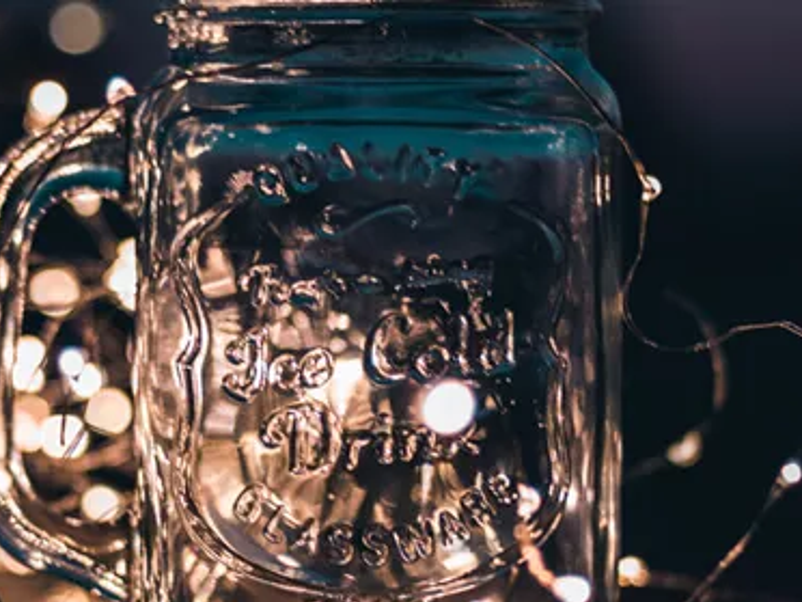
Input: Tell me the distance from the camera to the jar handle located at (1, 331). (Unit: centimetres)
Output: 60.0 cm
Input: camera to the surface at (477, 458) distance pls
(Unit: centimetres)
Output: 58.5 cm
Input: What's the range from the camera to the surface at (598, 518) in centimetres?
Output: 59.6 cm
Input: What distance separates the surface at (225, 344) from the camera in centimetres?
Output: 58.5 cm
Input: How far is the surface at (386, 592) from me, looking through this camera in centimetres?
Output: 58.4 cm
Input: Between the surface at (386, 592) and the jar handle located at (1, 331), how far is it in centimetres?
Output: 8.4 cm
